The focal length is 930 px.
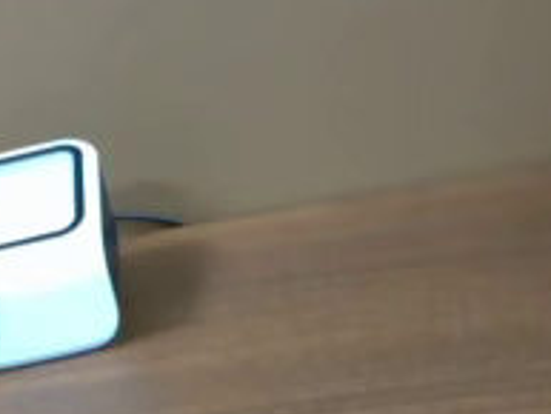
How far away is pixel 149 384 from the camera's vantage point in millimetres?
473

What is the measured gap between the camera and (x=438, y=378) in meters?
0.429

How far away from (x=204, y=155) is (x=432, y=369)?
25.3cm

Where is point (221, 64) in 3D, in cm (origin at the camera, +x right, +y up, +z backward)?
(-3.5, 9.2, -60.1)

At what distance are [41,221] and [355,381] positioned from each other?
0.661ft

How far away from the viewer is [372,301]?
0.503 metres

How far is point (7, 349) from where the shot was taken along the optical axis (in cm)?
50.9

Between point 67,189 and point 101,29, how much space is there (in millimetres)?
118

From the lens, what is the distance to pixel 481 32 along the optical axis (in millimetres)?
589

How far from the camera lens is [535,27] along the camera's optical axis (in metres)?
0.586

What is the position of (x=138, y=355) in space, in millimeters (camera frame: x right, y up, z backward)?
(-75, -81, -503)

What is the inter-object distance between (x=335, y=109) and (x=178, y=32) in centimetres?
11.3

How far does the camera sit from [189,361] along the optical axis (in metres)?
0.486

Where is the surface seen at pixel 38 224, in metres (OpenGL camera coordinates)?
(-0.133, -0.010, -0.519)

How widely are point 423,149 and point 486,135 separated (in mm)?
42

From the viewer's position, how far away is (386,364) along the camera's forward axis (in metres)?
0.447

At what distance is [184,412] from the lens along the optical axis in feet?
1.462
